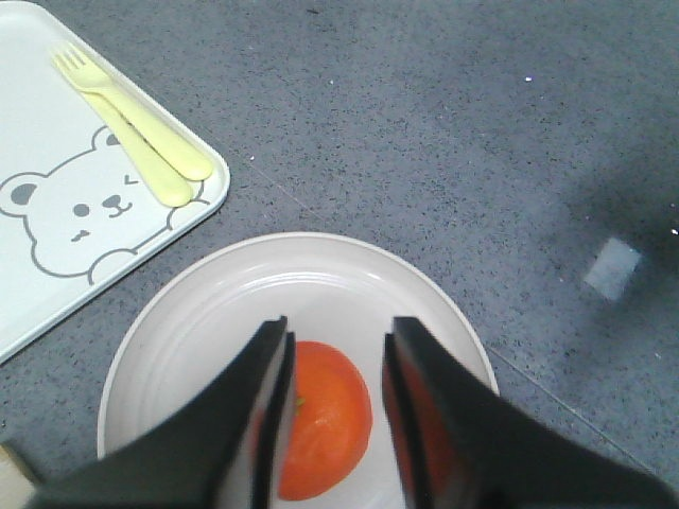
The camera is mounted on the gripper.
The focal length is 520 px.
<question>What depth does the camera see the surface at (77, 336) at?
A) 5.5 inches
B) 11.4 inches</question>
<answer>B) 11.4 inches</answer>
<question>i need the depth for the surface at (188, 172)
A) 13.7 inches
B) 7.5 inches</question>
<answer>A) 13.7 inches</answer>
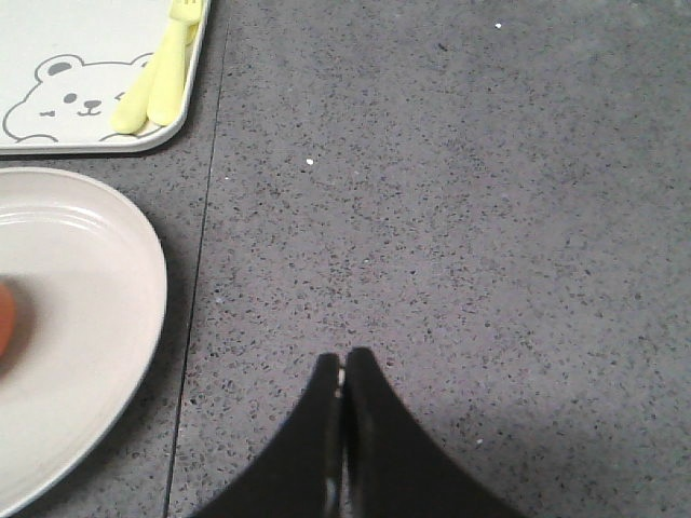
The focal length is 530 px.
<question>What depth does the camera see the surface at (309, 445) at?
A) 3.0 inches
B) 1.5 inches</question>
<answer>A) 3.0 inches</answer>
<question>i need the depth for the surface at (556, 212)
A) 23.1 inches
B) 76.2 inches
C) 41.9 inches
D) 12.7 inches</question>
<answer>D) 12.7 inches</answer>
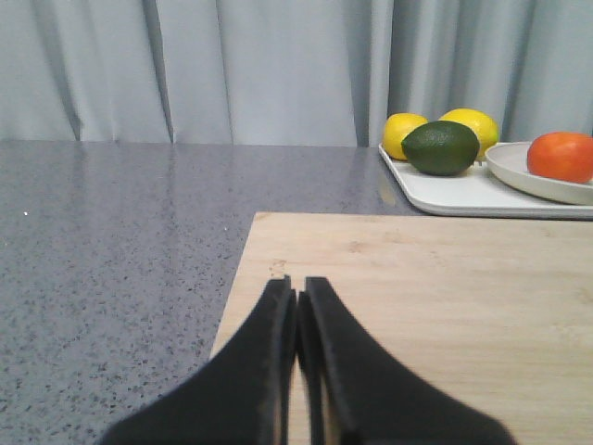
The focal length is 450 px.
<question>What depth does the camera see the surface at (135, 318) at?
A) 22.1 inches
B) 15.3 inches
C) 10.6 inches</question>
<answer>C) 10.6 inches</answer>
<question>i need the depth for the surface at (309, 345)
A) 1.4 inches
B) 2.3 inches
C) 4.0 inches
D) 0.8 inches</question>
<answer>C) 4.0 inches</answer>
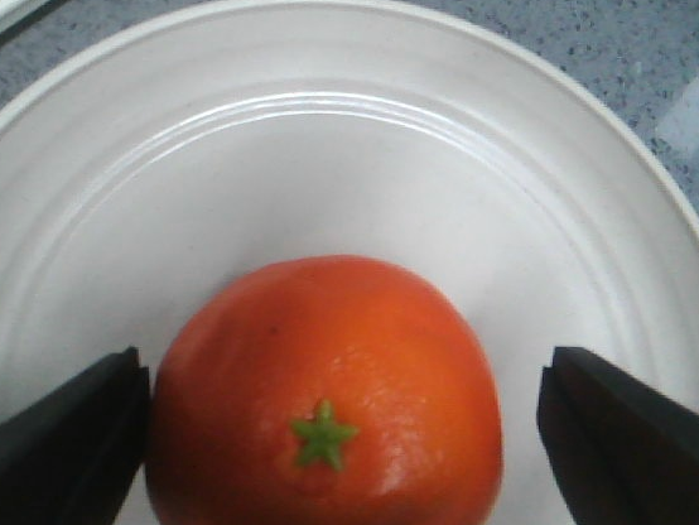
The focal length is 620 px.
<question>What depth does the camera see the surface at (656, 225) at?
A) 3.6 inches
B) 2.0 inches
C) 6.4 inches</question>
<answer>C) 6.4 inches</answer>
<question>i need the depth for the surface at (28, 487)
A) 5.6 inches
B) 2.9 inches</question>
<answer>B) 2.9 inches</answer>
